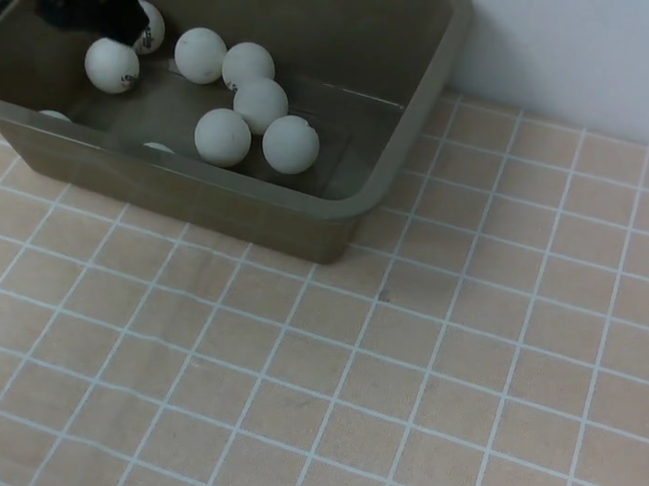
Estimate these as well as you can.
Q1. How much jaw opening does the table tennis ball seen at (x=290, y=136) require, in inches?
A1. about 1.5 in

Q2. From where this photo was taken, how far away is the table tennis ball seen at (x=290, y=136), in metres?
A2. about 0.576 m

